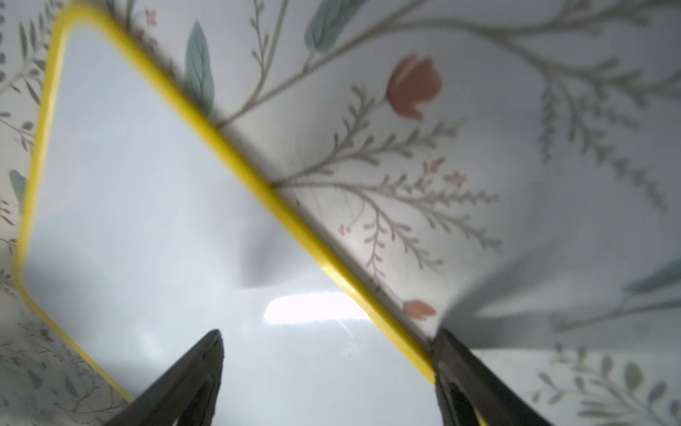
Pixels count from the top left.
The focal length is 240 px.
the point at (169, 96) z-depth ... 0.094 metres
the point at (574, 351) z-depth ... 0.082 metres
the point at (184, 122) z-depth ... 0.095 metres
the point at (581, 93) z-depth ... 0.060 metres
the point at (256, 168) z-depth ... 0.094 metres
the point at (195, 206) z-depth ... 0.108 metres
